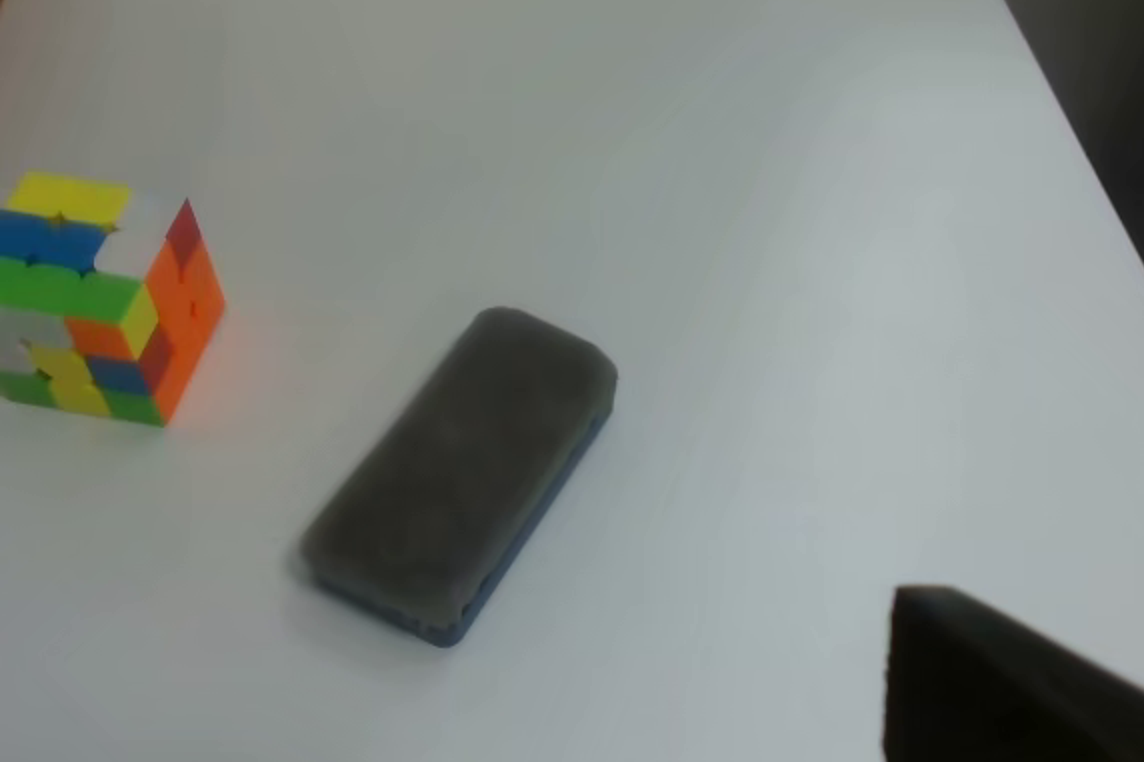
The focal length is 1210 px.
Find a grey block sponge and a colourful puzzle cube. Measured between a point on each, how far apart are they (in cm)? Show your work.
Grey block sponge: at (463, 473), depth ≈ 35.0 cm
Colourful puzzle cube: at (101, 301), depth ≈ 33.5 cm
Difference in the image plane ≈ 10.7 cm
Depth difference = 35.0 - 33.5 = 1.5 cm
Total distance = √(difference in the image plane² + depth difference²) = √(10.7² + 1.5²) = 10.8 cm
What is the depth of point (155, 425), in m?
0.368
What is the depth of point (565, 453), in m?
0.360
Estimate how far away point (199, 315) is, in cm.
37.9
